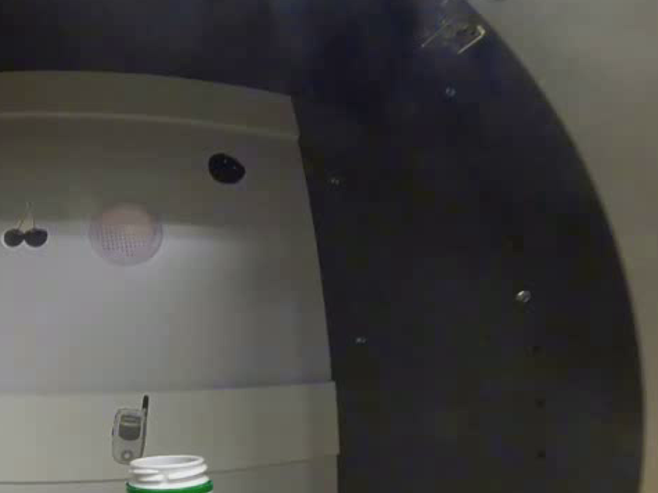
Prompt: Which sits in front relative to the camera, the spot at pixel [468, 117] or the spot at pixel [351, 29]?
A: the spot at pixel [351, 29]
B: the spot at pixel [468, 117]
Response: B

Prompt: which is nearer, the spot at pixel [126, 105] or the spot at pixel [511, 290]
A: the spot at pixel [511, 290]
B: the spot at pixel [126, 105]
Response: A

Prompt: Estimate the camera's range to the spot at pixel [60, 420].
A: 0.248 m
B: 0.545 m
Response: A

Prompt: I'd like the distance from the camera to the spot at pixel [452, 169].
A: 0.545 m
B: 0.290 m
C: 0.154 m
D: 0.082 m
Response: B

